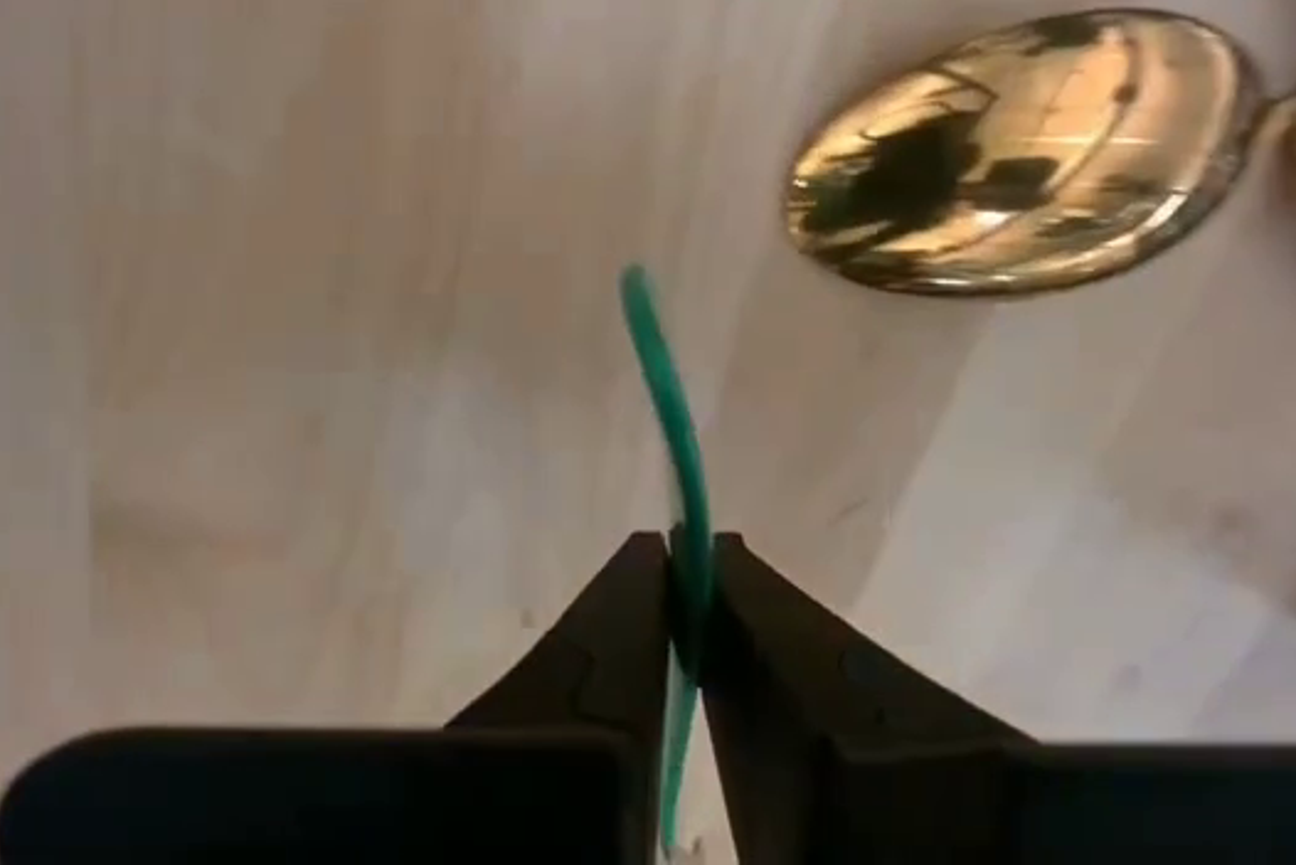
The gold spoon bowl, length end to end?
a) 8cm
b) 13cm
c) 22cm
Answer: a
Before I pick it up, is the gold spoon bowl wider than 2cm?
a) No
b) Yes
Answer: b
